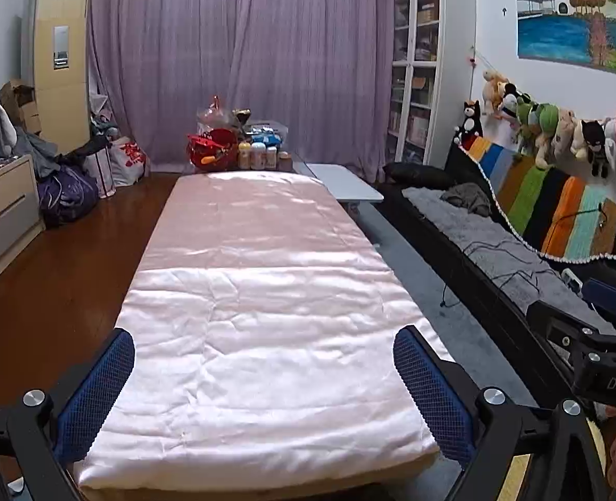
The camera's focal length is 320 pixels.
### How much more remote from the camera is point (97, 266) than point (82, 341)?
roughly 37cm

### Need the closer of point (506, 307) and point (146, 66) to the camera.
point (506, 307)

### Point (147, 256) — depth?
roughly 62cm

